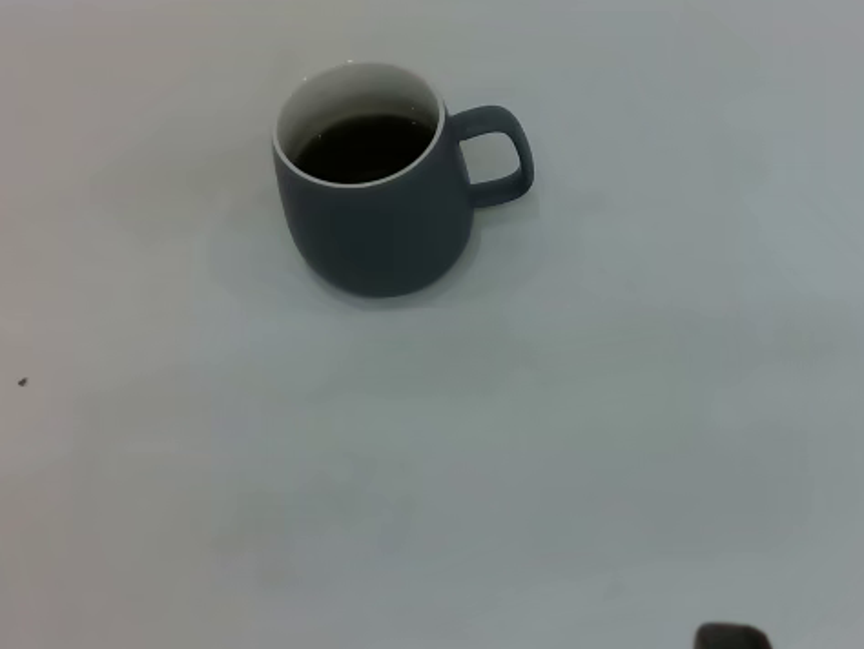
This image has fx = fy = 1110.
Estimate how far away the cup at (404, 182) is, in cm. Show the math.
Actual size ≈ 10.8 cm
Opposite edges: (304, 82), (465, 244)
Size in the image = √((465 − 304)² + (244 − 82)²) = 228 px
Distance from the camera = focal length × actual size / size in the image = 1110 × 10.8 / 228 = 52.6 cm
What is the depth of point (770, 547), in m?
0.489
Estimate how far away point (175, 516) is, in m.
0.496
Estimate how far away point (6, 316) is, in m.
0.545
